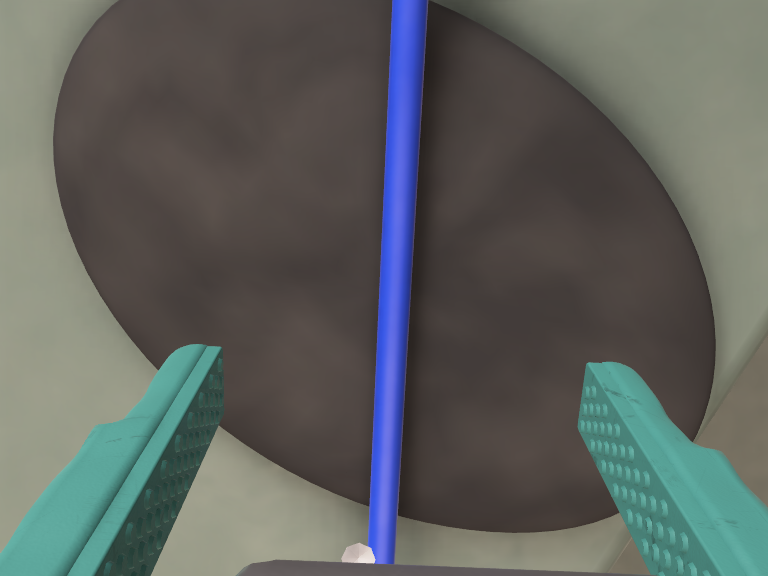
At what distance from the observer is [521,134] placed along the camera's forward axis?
0.27 metres

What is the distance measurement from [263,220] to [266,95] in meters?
0.05

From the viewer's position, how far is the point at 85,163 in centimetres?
27.6

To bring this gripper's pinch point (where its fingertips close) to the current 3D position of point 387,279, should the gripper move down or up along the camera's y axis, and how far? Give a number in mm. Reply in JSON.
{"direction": "up", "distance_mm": 26}

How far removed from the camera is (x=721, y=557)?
101mm

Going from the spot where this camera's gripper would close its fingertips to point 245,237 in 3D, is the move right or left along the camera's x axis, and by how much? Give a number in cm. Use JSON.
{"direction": "left", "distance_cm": 5.7}

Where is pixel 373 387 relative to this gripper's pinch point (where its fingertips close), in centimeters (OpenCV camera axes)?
(-0.9, 1.8, 13.2)

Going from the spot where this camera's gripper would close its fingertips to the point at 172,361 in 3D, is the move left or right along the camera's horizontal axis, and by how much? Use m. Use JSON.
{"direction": "left", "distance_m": 0.049}

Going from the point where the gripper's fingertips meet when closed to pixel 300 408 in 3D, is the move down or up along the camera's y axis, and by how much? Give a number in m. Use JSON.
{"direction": "down", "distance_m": 0.027}

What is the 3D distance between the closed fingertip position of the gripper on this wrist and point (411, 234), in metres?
0.11

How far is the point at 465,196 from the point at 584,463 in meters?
0.13

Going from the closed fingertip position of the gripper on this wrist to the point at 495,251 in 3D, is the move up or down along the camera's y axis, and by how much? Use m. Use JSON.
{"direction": "up", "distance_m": 0.037}

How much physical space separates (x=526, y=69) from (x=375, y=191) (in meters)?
0.07

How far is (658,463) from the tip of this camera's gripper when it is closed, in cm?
6.1

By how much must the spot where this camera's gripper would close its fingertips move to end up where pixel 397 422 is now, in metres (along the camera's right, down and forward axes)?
(0.001, 0.031, 0.124)

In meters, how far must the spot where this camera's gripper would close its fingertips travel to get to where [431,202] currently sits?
0.12

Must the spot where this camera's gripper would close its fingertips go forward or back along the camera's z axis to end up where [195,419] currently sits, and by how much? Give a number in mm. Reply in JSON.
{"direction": "back", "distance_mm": 27}

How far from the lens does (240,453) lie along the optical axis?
336 mm

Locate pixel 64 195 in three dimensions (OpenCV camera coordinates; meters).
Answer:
(-0.123, -0.036, 0.282)

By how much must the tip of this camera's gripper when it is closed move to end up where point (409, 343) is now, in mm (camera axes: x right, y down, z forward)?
(6, -1, 125)
